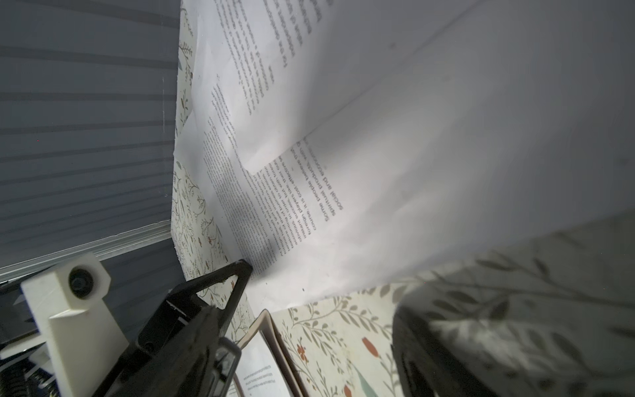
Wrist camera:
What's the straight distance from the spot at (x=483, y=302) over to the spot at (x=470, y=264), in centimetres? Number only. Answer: 1.1
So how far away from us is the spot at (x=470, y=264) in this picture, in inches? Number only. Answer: 2.7
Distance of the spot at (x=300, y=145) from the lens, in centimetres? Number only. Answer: 11.8
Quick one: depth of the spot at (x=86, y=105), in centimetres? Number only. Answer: 29.7
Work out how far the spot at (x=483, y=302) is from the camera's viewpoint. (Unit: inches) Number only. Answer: 2.7
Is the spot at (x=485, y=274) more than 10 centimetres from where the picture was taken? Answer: nope
